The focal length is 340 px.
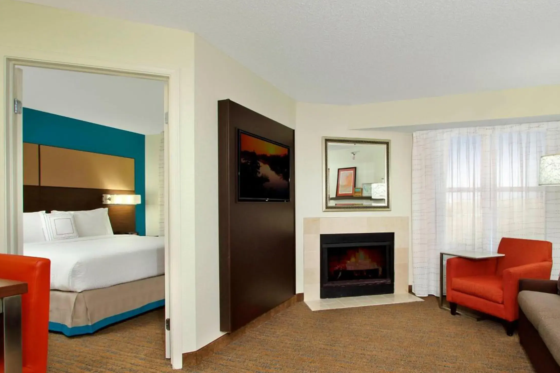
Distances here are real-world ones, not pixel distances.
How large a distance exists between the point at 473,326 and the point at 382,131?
8.40 ft

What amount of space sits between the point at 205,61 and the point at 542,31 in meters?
2.55

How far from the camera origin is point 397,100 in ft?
13.7

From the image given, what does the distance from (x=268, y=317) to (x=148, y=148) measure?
462cm

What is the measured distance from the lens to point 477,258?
3.36m

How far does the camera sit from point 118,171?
21.1 feet

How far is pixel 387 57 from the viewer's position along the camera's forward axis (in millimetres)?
2986

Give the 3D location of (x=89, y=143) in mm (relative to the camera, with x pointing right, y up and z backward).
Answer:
(-3044, 679, -6038)

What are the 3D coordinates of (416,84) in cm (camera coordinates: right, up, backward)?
(148, 109, -362)

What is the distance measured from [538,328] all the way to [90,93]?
5051 millimetres

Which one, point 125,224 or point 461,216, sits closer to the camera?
point 461,216

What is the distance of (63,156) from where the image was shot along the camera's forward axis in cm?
562

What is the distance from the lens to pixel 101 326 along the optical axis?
134 inches

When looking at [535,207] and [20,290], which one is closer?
[20,290]

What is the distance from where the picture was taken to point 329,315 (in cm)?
367

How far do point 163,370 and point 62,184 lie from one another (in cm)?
408

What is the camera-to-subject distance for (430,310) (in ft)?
12.1

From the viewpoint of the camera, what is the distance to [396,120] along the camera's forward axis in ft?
13.8

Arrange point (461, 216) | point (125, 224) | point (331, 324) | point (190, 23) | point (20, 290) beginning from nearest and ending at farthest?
point (20, 290) < point (190, 23) < point (331, 324) < point (461, 216) < point (125, 224)

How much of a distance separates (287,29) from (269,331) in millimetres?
2619

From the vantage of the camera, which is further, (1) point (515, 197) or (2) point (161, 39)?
(1) point (515, 197)

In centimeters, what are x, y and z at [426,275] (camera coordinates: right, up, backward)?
(194, -117, -429)

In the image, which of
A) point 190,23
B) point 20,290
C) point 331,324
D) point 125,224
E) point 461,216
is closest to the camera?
point 20,290
